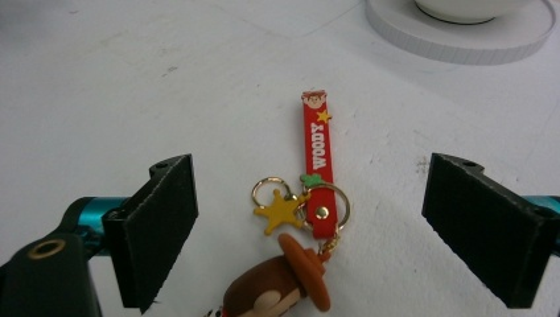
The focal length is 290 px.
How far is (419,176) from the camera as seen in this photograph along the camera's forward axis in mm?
177

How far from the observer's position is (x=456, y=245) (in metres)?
0.086

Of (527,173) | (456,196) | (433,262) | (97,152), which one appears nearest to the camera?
(456,196)

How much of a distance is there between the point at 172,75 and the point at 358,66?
16.1 centimetres

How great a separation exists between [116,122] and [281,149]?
0.128 meters

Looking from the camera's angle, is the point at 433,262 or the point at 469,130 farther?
the point at 469,130

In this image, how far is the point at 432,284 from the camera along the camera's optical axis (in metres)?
0.139

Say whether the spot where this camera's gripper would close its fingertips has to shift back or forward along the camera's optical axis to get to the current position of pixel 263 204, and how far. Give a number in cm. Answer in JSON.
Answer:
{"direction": "forward", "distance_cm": 5.7}

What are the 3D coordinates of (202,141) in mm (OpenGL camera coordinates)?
(-53, 12, -201)

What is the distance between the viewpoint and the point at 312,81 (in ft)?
0.776

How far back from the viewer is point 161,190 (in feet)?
0.256

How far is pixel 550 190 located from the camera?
0.168 meters

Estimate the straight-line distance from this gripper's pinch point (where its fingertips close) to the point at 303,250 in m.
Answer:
0.033

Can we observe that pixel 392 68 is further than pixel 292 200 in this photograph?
Yes

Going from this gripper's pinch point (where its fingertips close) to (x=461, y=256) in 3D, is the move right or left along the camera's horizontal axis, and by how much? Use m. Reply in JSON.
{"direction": "right", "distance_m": 0.045}

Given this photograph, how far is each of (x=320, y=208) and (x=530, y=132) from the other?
16.0cm

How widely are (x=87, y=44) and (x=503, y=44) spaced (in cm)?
38.4

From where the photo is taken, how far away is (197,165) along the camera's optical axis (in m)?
0.188

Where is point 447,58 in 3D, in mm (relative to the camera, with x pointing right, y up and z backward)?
(144, 86, -243)

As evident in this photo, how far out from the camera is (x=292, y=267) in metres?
0.121

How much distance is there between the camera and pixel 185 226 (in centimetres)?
9.2

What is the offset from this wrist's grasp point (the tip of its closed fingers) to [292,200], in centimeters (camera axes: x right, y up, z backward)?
(-0.1, -1.5, -5.3)

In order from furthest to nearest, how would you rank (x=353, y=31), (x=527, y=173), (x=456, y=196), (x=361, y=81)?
(x=353, y=31) > (x=361, y=81) > (x=527, y=173) > (x=456, y=196)

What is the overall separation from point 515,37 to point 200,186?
11.21 inches

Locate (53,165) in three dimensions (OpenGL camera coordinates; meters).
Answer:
(-0.153, -0.004, -0.193)

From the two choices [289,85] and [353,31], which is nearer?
[289,85]
